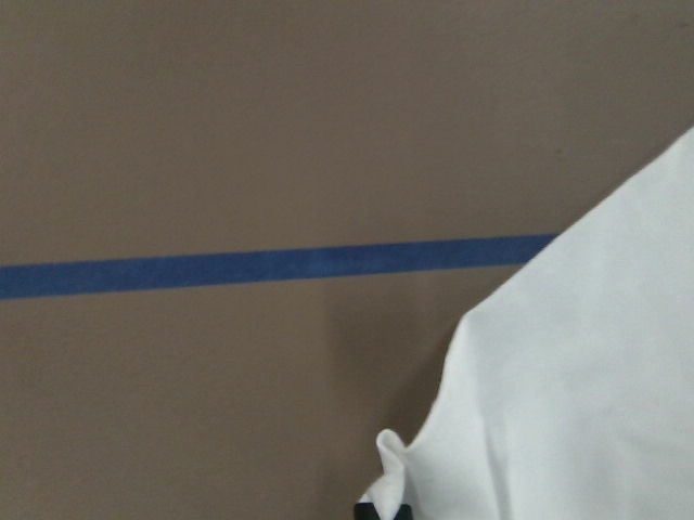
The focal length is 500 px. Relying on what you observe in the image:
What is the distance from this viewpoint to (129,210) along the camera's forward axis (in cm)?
15.8

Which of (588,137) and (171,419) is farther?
(588,137)

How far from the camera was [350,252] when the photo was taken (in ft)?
0.55

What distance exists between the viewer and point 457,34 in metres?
0.17

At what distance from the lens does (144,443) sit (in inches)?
6.21

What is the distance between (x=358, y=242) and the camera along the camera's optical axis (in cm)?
16.9

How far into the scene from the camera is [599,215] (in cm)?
18.1

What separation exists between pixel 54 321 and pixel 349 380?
9.4 centimetres

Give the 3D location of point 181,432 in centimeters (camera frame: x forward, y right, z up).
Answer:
(15.9, -5.2, -5.4)

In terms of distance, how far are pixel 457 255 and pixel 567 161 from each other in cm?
5.3

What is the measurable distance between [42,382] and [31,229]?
0.155ft

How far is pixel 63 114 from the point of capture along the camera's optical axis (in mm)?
156

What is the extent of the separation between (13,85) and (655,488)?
0.839 ft

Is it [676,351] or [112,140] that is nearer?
[112,140]

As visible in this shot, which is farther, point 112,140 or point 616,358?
point 616,358

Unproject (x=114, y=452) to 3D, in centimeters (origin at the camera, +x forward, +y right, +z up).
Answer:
(15.6, -7.2, -5.9)

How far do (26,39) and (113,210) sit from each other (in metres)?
0.06

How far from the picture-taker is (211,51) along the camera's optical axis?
0.534ft

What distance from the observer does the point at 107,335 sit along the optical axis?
0.16m

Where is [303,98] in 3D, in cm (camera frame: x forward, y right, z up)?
(16.7, -1.5, 5.5)

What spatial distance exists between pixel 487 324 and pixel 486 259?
0.02 metres
